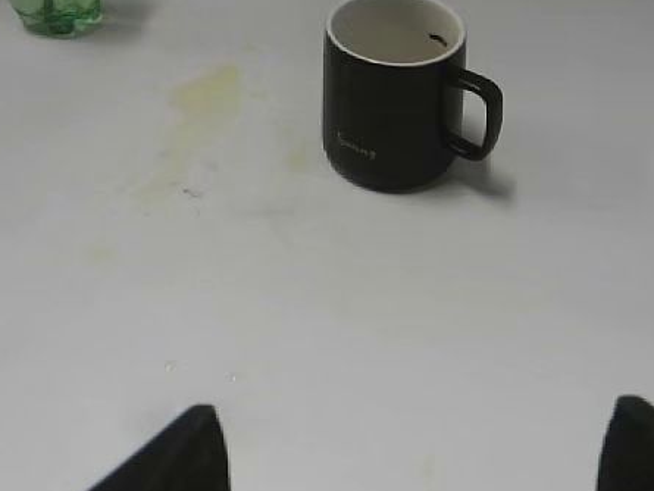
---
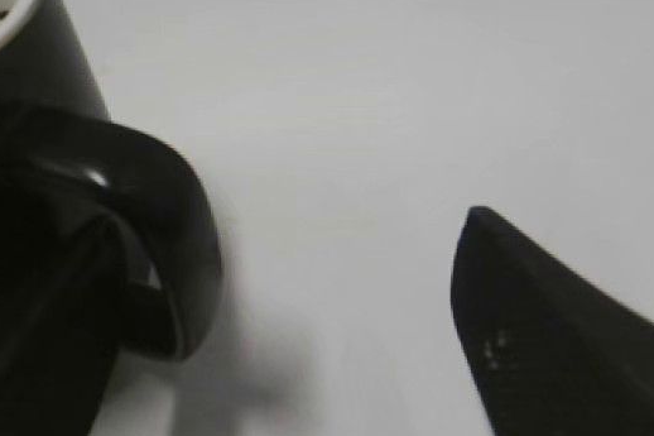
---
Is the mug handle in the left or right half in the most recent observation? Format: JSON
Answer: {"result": "left"}
